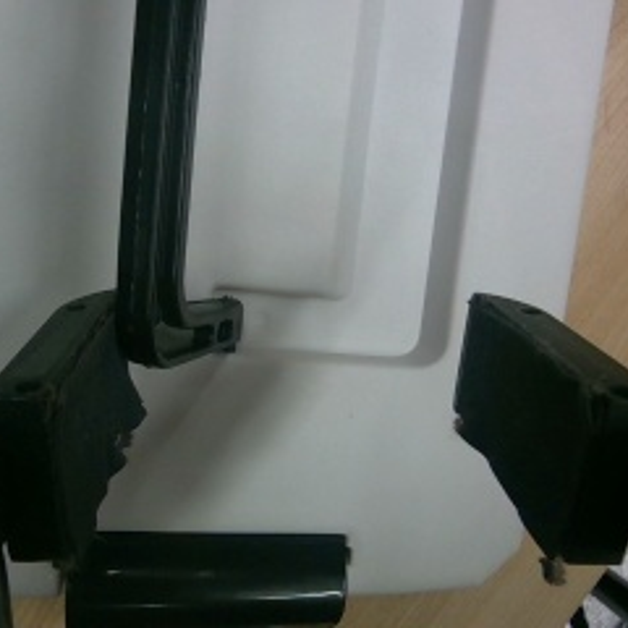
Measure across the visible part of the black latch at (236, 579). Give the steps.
Actual size ≈ 6.5 cm
Edges: (71, 579), (346, 579)
Size in pixels = 346 - 71 = 275 px
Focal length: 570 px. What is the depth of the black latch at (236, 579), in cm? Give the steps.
Depth = focal length × actual size / size in pixels = 570 × 6.5 / 275 = 13.5 cm
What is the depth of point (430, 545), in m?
0.14
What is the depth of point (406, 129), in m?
0.14
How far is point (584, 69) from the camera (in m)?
0.14
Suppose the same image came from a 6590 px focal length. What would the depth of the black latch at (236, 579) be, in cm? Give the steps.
Depth = focal length × actual size / size in pixels = 6590 × 6.5 / 275 = 155.8 cm
